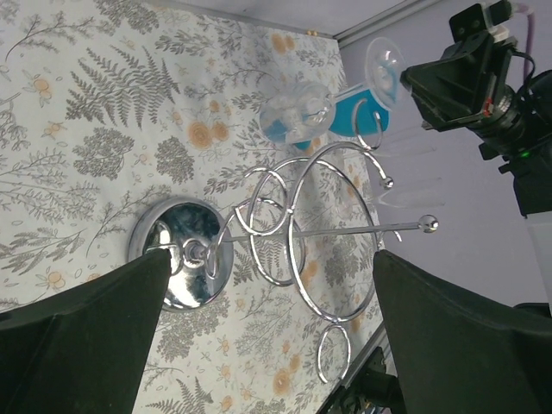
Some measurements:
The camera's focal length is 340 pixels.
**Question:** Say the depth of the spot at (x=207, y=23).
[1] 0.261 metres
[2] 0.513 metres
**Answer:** [2] 0.513 metres

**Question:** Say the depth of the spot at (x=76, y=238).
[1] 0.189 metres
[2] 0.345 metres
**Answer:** [2] 0.345 metres

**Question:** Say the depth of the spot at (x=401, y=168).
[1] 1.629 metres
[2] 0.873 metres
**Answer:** [2] 0.873 metres

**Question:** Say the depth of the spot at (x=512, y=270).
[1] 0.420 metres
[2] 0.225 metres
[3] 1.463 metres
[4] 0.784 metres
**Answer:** [4] 0.784 metres

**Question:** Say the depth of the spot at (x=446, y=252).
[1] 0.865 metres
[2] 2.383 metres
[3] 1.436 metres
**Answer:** [1] 0.865 metres

